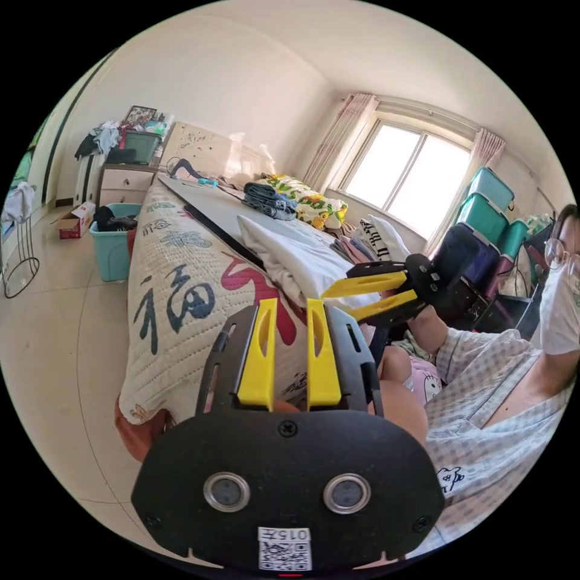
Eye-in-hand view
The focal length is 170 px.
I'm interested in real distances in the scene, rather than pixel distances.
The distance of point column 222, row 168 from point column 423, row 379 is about 10.6 feet.
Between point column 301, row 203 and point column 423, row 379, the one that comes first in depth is point column 423, row 379.
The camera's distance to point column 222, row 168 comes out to 6.6 feet.
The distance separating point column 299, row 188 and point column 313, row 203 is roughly 1.2 feet.
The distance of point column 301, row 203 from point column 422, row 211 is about 5.7 feet.
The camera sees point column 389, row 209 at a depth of 7.1 feet.
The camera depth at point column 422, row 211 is 6.0 feet.
